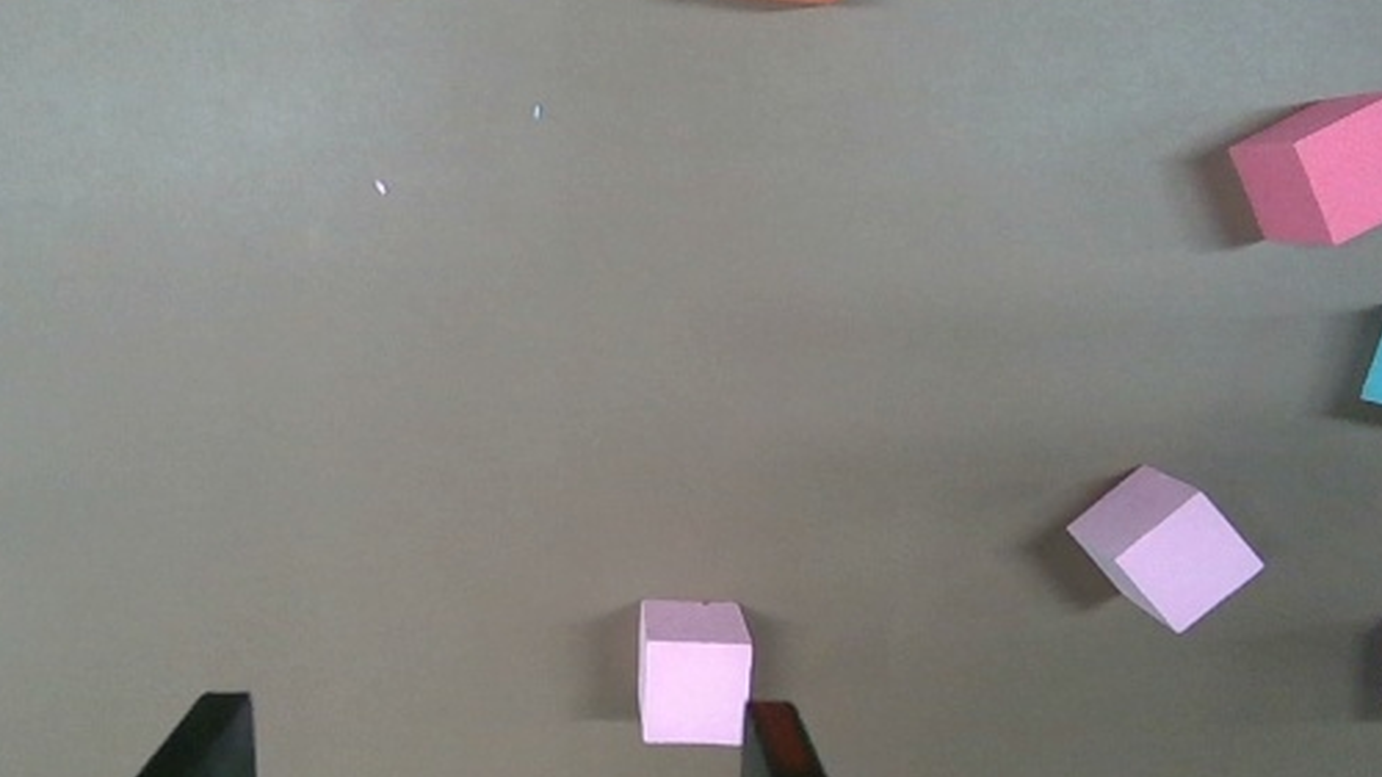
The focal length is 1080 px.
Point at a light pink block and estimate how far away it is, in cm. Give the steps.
Pixel: (695, 640)
Edges: (692, 741), (697, 603)
Span in the image = sqrt((697 - 692)^2 + (741 - 603)^2) = 138 px
Actual span: about 7.9 cm
Depth = focal length * actual span / span in the image = 1080 * 7.9 / 138 = 61.8 cm
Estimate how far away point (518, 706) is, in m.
0.675
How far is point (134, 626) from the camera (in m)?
0.669
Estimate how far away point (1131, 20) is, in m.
0.598
